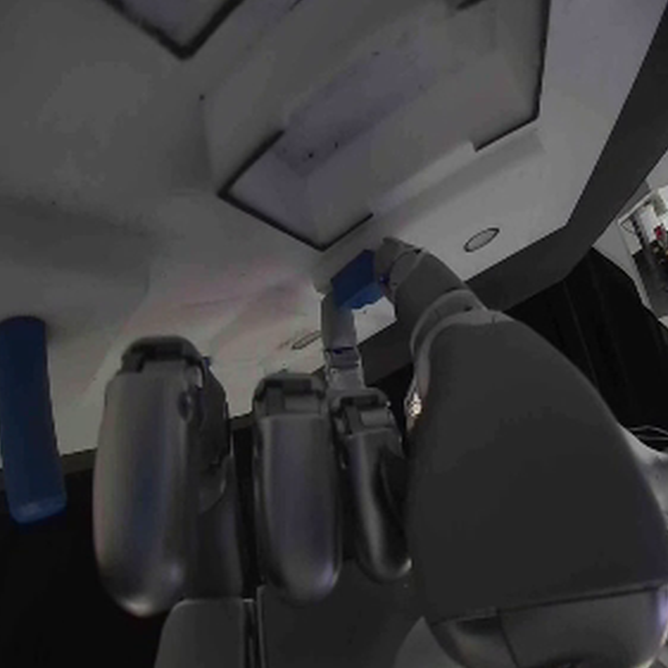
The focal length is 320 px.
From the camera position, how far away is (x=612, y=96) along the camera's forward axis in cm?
8.3

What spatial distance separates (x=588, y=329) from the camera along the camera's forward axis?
3.384ft

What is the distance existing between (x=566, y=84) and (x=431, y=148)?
64 millimetres

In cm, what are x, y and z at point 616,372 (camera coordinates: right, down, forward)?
(114.6, 11.4, 95.1)

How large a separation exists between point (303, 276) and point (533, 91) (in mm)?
110

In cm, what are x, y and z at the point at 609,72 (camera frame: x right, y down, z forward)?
(9.3, -8.1, 7.2)

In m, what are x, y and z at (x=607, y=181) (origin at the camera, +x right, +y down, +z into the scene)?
(0.202, -0.101, 0.173)

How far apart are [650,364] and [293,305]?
1541 millimetres

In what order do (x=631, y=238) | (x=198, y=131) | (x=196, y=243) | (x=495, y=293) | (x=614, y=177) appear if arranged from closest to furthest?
1. (x=198, y=131)
2. (x=196, y=243)
3. (x=614, y=177)
4. (x=495, y=293)
5. (x=631, y=238)

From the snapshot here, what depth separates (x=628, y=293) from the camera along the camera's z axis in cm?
99.9

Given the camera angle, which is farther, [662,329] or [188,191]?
[662,329]

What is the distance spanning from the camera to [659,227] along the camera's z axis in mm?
905

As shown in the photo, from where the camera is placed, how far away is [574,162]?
4.98 inches

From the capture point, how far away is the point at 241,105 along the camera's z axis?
5.4 cm

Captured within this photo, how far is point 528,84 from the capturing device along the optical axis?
5.4 centimetres

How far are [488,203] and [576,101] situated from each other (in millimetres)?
54

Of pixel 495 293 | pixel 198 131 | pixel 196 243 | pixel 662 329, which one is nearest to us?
pixel 198 131

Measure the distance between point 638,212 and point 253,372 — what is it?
1.739 m

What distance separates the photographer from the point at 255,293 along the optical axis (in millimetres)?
146

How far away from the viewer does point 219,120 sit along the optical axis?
5.8 centimetres

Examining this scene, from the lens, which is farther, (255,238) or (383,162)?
(255,238)

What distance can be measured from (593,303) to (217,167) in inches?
58.80
